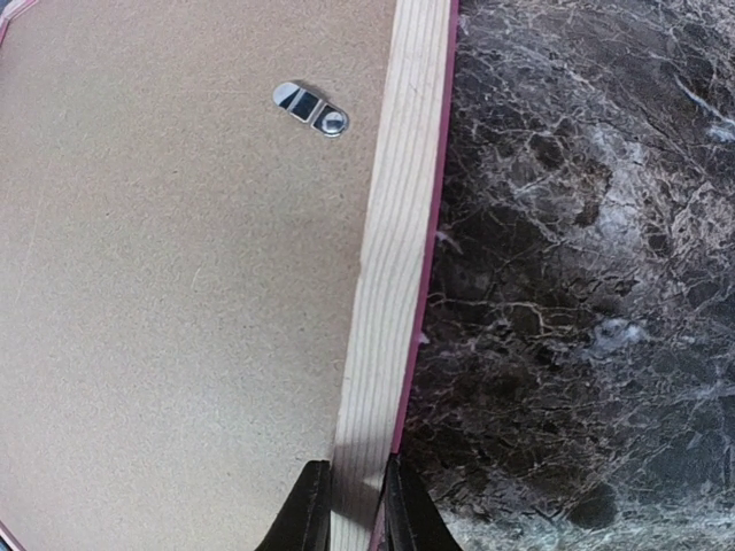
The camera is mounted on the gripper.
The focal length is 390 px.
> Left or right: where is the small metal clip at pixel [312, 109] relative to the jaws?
Left
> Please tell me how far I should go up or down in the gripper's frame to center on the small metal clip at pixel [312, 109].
8.4 cm up
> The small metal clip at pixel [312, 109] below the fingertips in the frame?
No
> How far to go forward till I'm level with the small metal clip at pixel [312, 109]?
6.6 cm
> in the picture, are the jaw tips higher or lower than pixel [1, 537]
Higher
